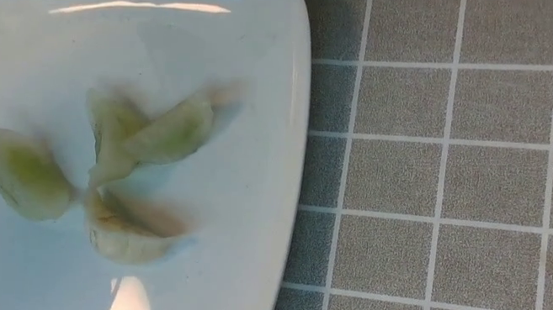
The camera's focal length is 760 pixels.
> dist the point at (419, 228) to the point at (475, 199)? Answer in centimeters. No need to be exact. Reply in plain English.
Approximately 3cm.
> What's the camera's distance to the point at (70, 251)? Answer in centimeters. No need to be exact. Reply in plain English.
It's about 40cm away.
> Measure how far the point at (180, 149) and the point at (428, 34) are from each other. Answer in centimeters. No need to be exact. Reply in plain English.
14cm
